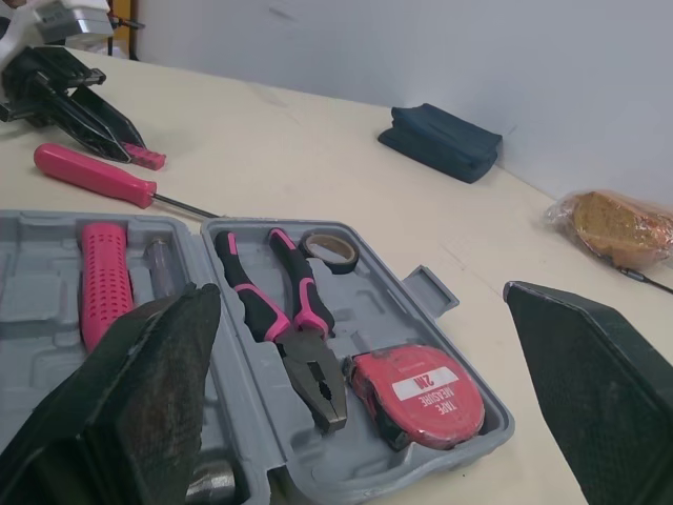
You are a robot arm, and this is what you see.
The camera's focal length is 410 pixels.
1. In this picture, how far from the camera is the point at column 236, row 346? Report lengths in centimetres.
roughly 19.4 centimetres
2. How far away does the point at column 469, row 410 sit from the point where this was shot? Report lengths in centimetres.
roughly 19.4 centimetres
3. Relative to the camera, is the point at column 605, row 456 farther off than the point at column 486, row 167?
nope
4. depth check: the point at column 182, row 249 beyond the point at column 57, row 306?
yep
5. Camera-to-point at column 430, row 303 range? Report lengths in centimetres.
roughly 27.0 centimetres
